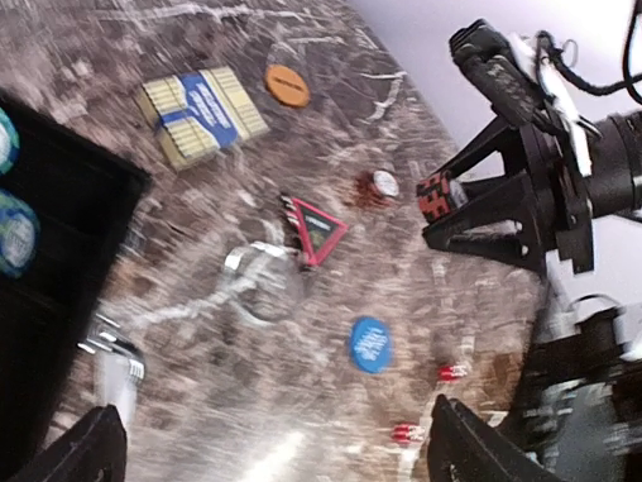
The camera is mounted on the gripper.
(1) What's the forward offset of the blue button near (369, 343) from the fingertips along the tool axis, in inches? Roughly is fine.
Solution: 8
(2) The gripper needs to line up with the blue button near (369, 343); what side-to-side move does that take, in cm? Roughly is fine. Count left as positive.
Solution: -8
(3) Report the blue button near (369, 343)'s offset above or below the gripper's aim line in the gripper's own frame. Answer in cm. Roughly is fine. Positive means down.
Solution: 16
